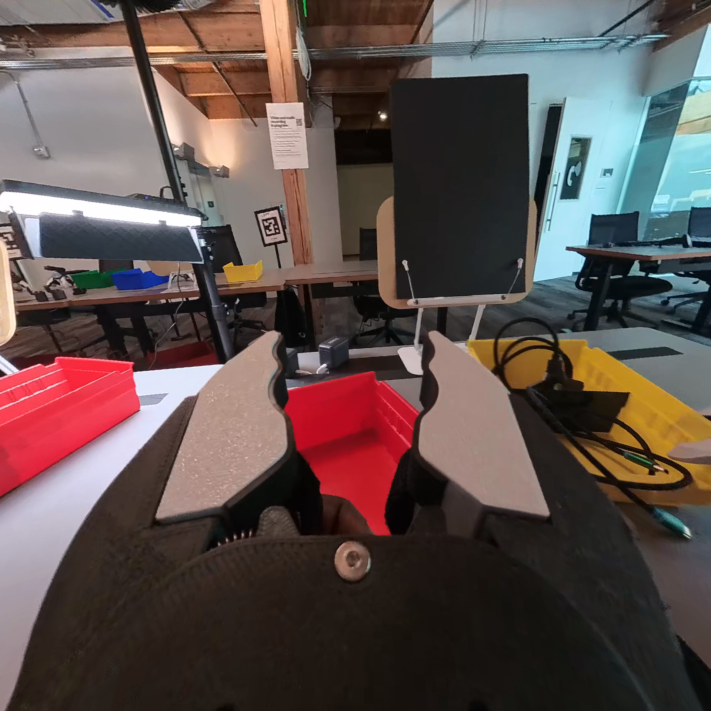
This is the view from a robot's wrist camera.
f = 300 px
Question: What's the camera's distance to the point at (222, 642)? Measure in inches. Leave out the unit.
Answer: 1.6

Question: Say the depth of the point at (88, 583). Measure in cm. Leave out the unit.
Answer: 5.0

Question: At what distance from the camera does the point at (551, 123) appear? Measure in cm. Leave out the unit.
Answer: 416.4

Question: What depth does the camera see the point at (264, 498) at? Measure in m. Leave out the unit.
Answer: 0.067

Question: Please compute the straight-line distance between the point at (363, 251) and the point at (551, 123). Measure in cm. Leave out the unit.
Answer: 388.4

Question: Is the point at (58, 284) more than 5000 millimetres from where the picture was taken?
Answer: No

